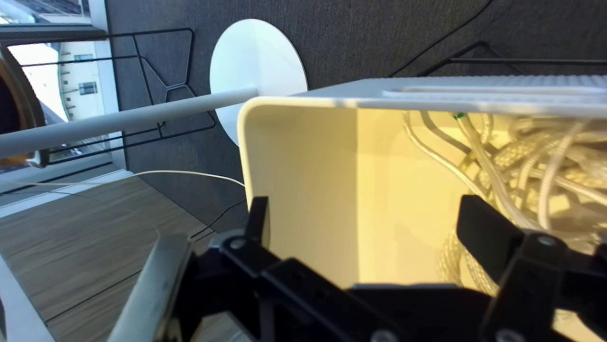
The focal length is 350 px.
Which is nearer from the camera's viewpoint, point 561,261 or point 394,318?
point 394,318

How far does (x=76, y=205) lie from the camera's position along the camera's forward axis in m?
2.14

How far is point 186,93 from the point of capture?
5.912 ft

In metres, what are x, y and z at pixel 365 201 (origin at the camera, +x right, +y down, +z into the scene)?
(0.068, 0.032, 0.376)

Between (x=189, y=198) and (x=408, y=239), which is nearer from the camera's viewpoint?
(x=408, y=239)

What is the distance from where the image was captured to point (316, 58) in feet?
4.00

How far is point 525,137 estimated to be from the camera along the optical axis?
0.834 feet

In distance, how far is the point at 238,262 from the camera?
0.10 metres

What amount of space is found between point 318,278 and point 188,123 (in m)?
1.88

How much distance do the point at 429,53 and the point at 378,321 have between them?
1028 mm

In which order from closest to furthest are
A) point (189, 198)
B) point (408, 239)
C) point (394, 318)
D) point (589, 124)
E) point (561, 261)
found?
point (394, 318) < point (561, 261) < point (589, 124) < point (408, 239) < point (189, 198)

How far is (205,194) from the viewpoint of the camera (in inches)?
76.56

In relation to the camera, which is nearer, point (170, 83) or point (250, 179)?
point (250, 179)

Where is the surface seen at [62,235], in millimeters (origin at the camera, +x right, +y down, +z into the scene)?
(-1308, 348, 1899)

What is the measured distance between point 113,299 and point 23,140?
0.92 meters

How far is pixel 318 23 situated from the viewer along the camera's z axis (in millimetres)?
1174

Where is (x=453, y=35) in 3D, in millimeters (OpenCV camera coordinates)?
(399, -360, 922)

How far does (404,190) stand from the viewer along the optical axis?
0.34 meters

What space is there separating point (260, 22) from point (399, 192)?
1164 millimetres

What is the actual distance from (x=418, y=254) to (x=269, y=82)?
1138mm

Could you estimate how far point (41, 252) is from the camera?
5.861ft

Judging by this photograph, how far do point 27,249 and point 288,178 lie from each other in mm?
2115

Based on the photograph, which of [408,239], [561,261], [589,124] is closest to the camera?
[561,261]
